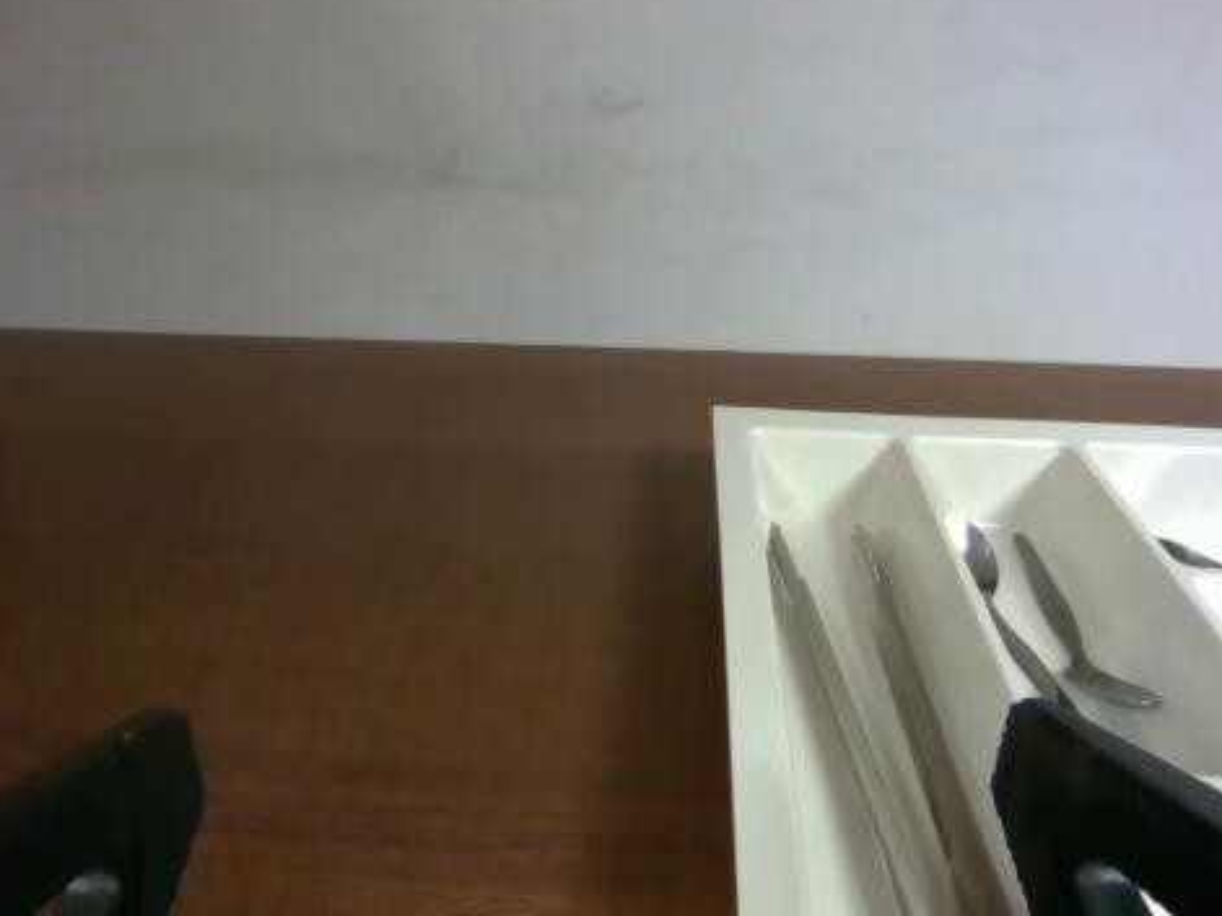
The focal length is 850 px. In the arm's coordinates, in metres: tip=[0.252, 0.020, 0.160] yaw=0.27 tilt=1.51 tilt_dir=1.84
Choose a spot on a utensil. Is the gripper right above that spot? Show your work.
Utensil: at (1101, 683)
Where the gripper would land: below the image
Offset right in the image ≈ 0.199 m
Offset up in the image ≈ 0.174 m
Image right, in the arm's axes = (cos(yaw), sin(yaw)) = (cos(0.27), sin(0.27)) = (0.964, 0.267)
Image up, in the arm's axes = (-sin(yaw), cos(yaw)) = (-0.267, 0.964)
Move = offset right · image right + offset up · image up = 0.199 · (0.964, 0.267) + 0.174 · (-0.267, 0.964) = (0.145, 0.221) m
New position = tip + move = (0.252, 0.020) + (0.145, 0.221) = (0.397, 0.241) m
Length of the move = √(0.145² + 0.221²) = 0.264 m
Lined up (within 0.02 m)? 0.264 ≥ 0.02, so no
